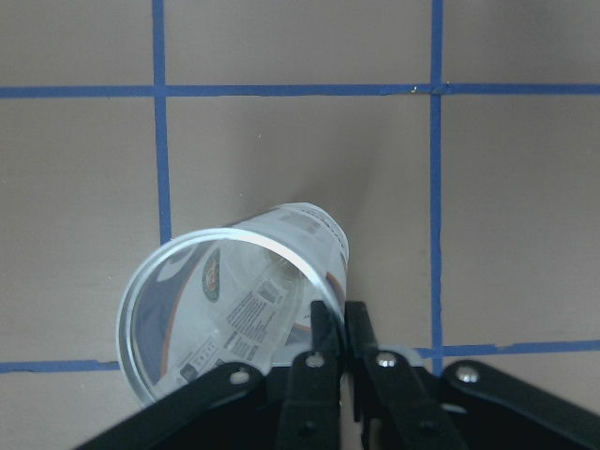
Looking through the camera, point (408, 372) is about 0.107 m away.
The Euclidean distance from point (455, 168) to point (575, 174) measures 0.112 m.
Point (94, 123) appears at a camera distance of 0.378 m.
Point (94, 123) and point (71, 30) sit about 0.081 m from each other.
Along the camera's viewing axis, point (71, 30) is 0.374 m out.
